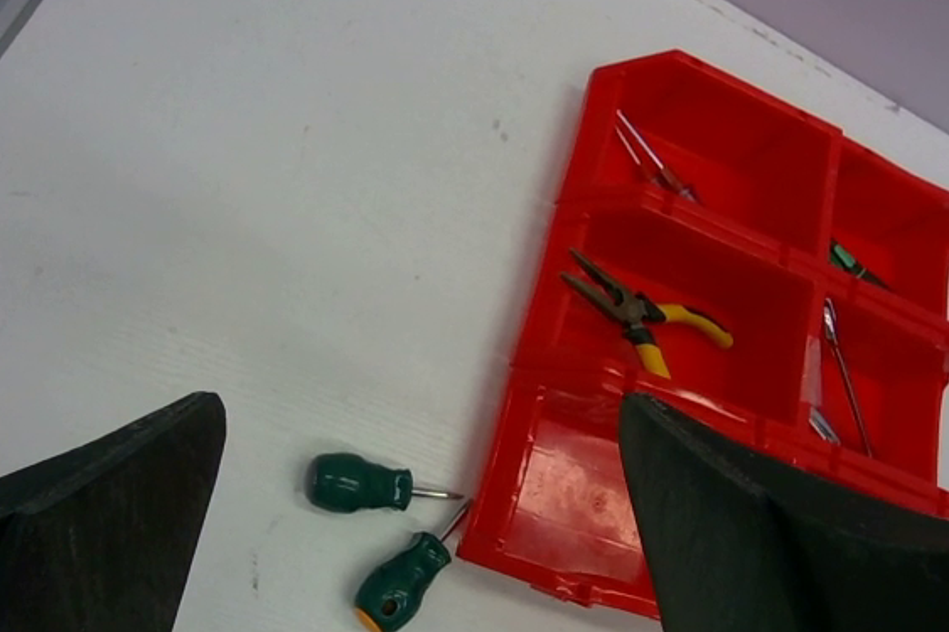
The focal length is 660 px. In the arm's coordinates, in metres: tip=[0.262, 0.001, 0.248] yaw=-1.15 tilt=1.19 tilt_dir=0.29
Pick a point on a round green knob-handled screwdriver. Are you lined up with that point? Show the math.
Round green knob-handled screwdriver: at (344, 484)
Where the gripper would land if it went straight down: (309, 476)
Gap right in the image ≈ 0.019 m
Gap up in the image ≈ -0.004 m
Image right, in the arm's axes = (cos(yaw), sin(yaw)) = (cos(-1.15), sin(-1.15)) = (0.408, -0.913)
Image up, in the arm's axes = (-sin(yaw), cos(yaw)) = (0.913, 0.408)
Move = gap right × image right + gap up × image up = 0.019 × (0.408, -0.913) + (-0.004) × (0.913, 0.408) = (0.004, -0.019) m
Goal = tip + move = (0.262, 0.001) + (0.004, -0.019) = (0.266, -0.018) m
Length of the move = √(0.004² + (-0.019)²) = 0.019 m
Lined up (within 0.02 m)? 0.019 < 0.02, so yes
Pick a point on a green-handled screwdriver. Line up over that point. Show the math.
Green-handled screwdriver: at (390, 599)
Where the gripper would land if it went straight down: (309, 476)
Gap right in the image ≈ 0.045 m
Gap up in the image ≈ -0.064 m
Image right, in the arm's axes = (cos(yaw), sin(yaw)) = (cos(-1.15), sin(-1.15)) = (0.408, -0.913)
Image up, in the arm's axes = (-sin(yaw), cos(yaw)) = (0.913, 0.408)
Move = gap right × image right + gap up × image up = 0.045 × (0.408, -0.913) + (-0.064) × (0.913, 0.408) = (-0.040, -0.067) m
Goal = tip + move = (0.262, 0.001) + (-0.040, -0.067) = (0.222, -0.066) m
Length of the move = √((-0.040)² + (-0.067)²) = 0.078 m
Already lined up (within 0.02 m)? 0.078 ≥ 0.02, so no
